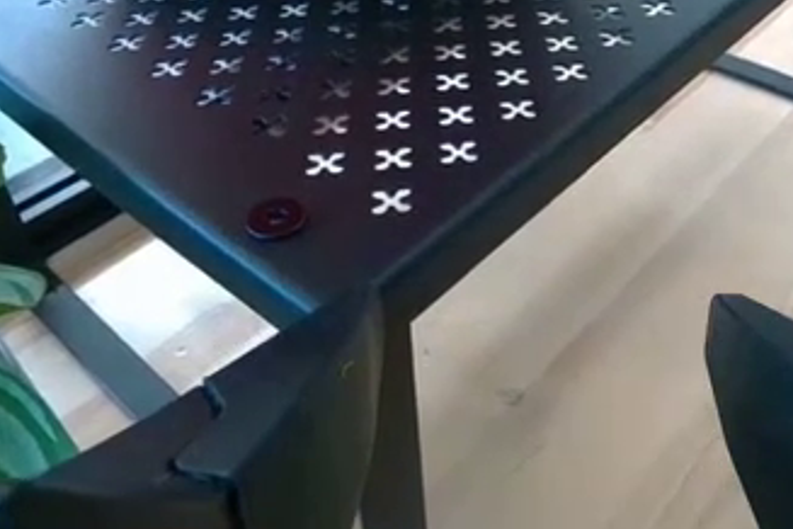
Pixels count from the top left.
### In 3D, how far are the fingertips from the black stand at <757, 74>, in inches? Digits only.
13.0

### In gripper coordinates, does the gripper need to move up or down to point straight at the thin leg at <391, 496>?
down

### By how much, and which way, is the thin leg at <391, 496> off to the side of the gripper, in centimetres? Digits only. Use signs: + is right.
-2.6

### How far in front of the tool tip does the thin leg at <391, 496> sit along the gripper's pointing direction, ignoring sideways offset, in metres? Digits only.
0.027

